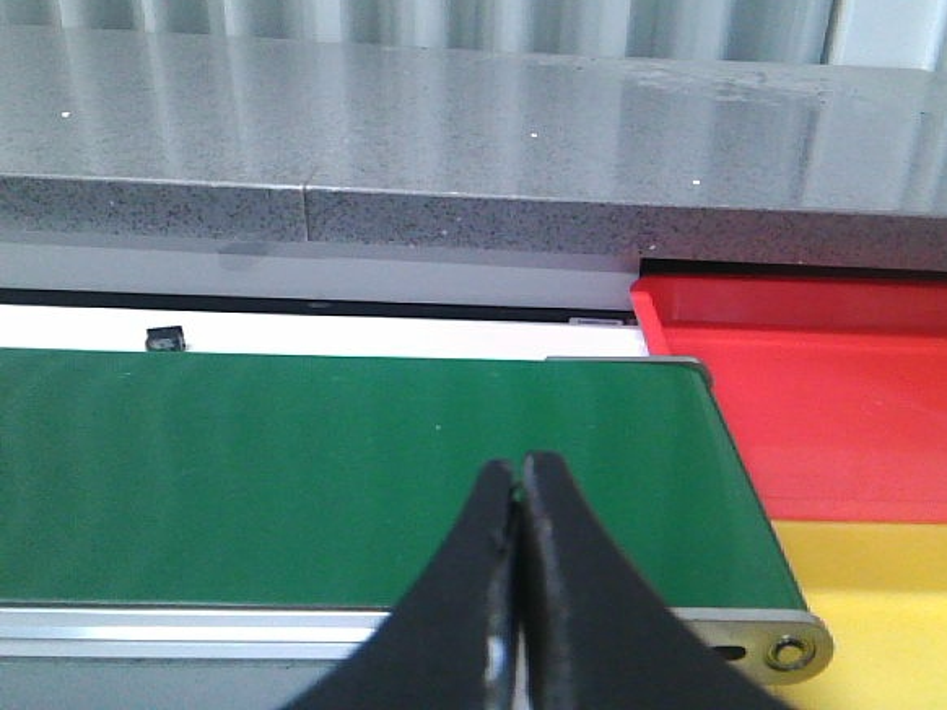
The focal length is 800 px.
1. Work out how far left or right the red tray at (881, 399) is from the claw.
right by 21.5 centimetres
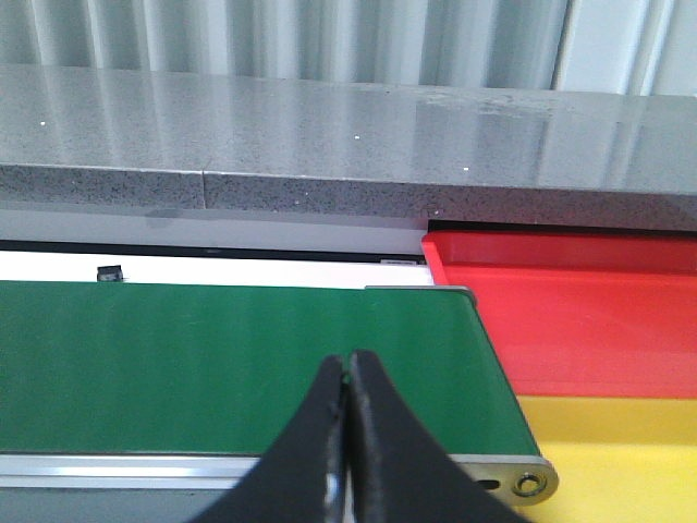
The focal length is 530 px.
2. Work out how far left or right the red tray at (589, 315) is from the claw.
right by 21.4 centimetres
